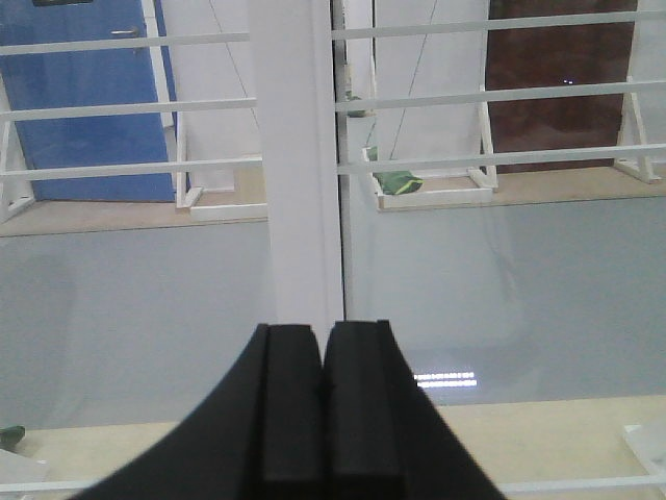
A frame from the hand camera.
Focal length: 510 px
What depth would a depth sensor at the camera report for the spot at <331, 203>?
54.3 cm

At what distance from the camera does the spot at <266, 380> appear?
9.1 cm

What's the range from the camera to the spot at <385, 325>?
10.8 cm

